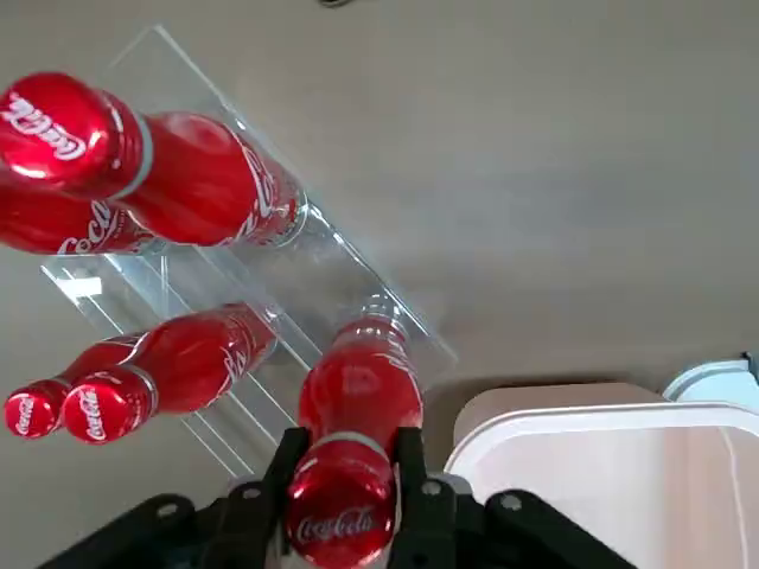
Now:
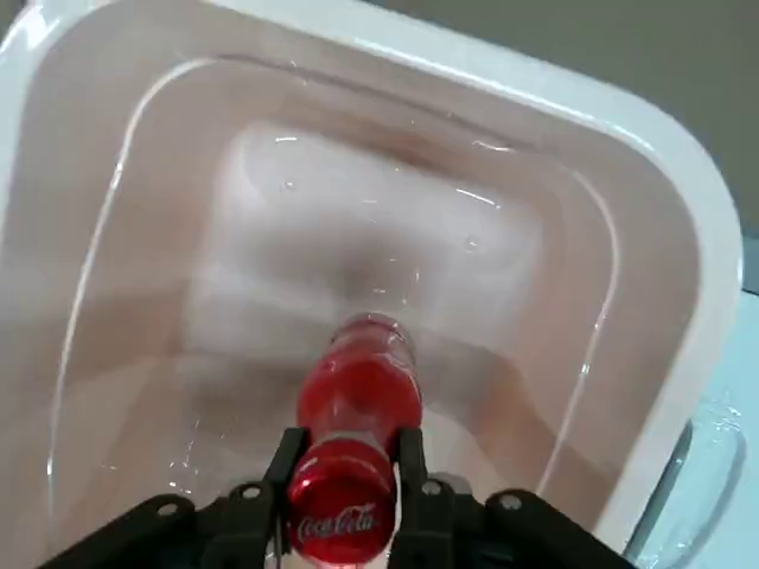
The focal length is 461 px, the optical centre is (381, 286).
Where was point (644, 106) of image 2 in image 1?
[729, 411]
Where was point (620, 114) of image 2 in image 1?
[720, 417]
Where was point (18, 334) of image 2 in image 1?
out of view
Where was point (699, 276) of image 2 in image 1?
out of view
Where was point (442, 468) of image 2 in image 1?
[653, 563]
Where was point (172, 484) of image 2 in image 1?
out of view
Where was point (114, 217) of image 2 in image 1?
hidden
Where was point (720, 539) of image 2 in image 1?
out of view
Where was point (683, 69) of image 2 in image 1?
[694, 284]
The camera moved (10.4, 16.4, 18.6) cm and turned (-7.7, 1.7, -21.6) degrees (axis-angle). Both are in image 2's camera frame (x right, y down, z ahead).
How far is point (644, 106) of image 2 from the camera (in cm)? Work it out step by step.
In image 1: (729, 411)
Lens distortion: small
Corrected for the turn = (729, 411) rotated by (7.7, -1.7, 21.6) degrees = (640, 454)
Parallax in y = 454 - 106 = 348 px
Pixels from centre = 454 - 286 = 168 px
Depth = (focal length * move down - pixels from centre * move ahead) / parallax = (461 * 16.4 - 168 * 18.6) / 348 = (7560.4 - 3124.8) / 348 = 4435.6 / 348 = 12.7 cm
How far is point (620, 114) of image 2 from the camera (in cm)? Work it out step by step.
In image 1: (720, 417)
Lens distortion: small
Corrected for the turn = (720, 417) rotated by (7.7, -1.7, 21.6) degrees = (630, 456)
Parallax in y = 456 - 114 = 342 px
Pixels from centre = 456 - 286 = 170 px
Depth = (focal length * move down - pixels from centre * move ahead) / parallax = (461 * 16.4 - 170 * 18.6) / 342 = (7560.4 - 3162) / 342 = 4398.4 / 342 = 12.9 cm
